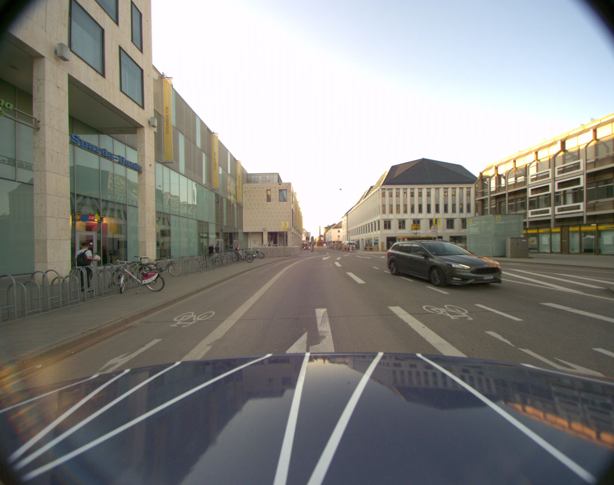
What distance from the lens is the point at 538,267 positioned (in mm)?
13049

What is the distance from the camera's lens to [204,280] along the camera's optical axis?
387 inches

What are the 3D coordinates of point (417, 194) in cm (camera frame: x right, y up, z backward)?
(2188, 1019, -4324)

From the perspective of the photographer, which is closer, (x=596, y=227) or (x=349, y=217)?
(x=596, y=227)

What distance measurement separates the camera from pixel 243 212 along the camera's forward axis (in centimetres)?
4371

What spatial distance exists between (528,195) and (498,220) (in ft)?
34.4

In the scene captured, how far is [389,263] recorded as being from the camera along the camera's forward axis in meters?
9.57

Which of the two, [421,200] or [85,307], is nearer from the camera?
[85,307]

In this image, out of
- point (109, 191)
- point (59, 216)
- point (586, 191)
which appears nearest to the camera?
point (59, 216)

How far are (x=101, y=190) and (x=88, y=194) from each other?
0.96 m

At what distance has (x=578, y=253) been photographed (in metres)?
22.0

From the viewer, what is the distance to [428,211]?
46614 millimetres

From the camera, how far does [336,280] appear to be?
920cm

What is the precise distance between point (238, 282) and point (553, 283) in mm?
11965

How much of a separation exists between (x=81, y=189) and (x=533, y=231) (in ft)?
142

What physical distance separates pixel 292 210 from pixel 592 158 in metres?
38.5

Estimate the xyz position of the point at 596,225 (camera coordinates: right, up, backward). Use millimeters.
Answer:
(27641, 1893, -20700)

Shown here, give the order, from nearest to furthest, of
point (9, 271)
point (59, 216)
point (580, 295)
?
point (580, 295), point (59, 216), point (9, 271)

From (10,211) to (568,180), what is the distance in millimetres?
42081

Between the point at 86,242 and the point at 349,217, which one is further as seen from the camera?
the point at 349,217

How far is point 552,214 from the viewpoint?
23.2m

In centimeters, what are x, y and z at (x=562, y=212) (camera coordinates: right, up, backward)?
(2636, 340, -2238)

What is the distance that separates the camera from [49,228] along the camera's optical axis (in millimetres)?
8660
